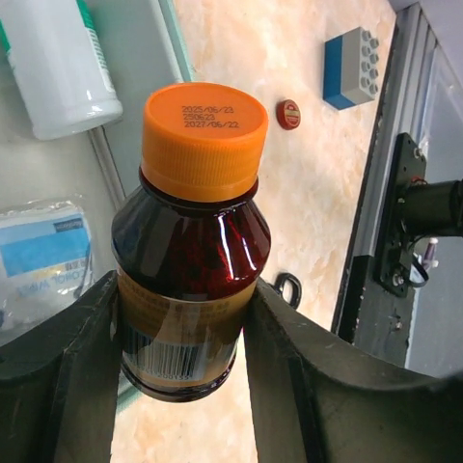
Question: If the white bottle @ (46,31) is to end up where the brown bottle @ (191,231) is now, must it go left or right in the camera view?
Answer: Right

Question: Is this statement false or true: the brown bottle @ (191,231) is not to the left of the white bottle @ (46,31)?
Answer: True

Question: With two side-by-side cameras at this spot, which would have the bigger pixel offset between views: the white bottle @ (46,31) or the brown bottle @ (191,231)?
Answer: The brown bottle

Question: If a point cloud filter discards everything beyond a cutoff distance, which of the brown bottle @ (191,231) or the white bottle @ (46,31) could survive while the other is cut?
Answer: The brown bottle

